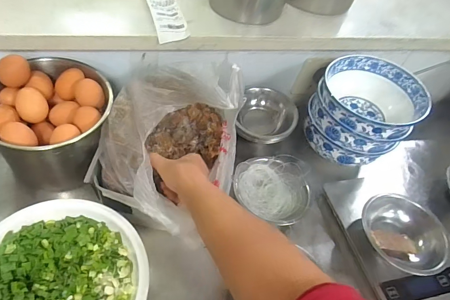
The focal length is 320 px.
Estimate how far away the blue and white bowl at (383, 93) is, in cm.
57.7
